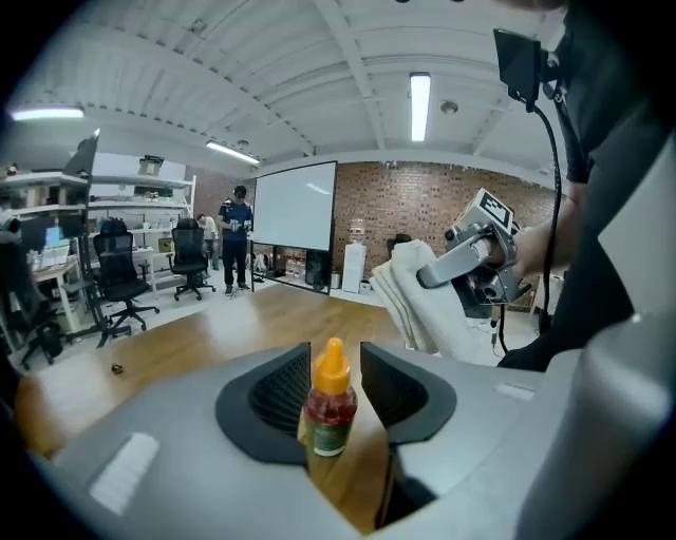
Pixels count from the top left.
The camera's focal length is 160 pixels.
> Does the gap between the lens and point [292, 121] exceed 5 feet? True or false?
True
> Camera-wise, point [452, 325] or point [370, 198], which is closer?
Point [452, 325]
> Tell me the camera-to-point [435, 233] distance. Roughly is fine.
~8 feet
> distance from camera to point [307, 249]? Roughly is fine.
~5 feet
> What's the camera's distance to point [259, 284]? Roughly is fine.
~9 feet
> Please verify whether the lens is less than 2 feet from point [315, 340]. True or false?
True
